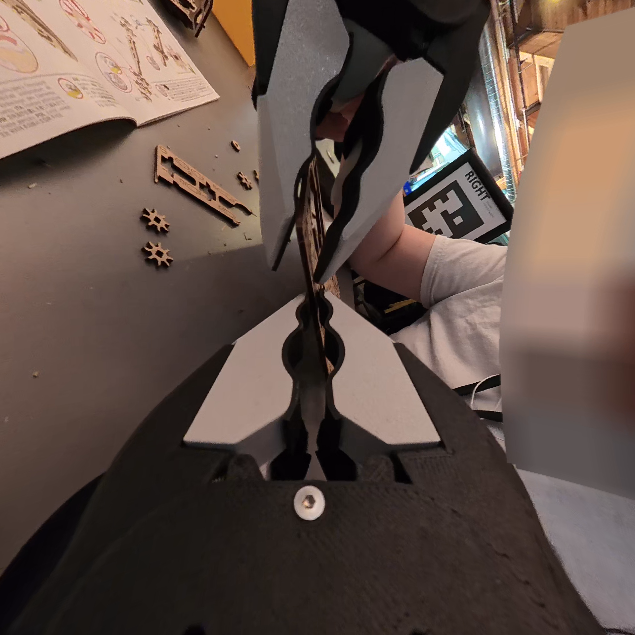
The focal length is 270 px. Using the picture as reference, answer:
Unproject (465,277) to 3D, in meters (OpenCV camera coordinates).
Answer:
(0.206, -0.055, 0.370)

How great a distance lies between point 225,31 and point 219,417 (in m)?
0.532

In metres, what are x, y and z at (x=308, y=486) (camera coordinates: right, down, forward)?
(-0.002, 0.033, 0.052)

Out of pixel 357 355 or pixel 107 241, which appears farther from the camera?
pixel 107 241

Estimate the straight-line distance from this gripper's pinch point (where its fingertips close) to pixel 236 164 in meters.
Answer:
0.186

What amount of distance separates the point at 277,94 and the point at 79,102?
9.8 cm

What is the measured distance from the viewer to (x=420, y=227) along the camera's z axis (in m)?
0.809

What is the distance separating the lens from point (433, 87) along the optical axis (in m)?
0.112

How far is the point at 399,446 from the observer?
0.209 ft

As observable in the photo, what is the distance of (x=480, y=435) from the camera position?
65 millimetres

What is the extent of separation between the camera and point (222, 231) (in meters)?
0.200

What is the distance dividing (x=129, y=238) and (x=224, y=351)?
9.2 centimetres

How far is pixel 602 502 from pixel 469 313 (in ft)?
0.708

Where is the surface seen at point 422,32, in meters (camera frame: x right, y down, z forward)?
(0.043, -0.116, 0.108)

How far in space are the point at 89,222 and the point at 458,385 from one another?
0.368 m

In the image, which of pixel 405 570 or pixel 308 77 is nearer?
pixel 405 570

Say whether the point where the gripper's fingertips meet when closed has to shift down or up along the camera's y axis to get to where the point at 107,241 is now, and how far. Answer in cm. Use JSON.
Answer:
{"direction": "up", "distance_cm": 2.1}

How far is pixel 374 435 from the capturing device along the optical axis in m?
0.066

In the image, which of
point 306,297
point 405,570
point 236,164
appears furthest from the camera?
point 236,164

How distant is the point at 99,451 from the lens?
95 millimetres

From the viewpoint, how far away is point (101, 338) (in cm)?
10.9

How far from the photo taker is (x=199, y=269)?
0.167m

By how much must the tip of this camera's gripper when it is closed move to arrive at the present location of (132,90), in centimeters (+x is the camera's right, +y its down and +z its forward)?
(-12.0, -13.4, 2.1)

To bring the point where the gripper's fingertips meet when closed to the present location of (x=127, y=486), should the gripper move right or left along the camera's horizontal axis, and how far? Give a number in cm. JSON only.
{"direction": "left", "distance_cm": 4.0}

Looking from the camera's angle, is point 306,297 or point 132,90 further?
point 132,90

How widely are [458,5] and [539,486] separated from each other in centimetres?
35.0

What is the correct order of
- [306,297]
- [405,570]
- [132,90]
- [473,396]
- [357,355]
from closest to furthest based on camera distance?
[405,570] < [357,355] < [306,297] < [132,90] < [473,396]
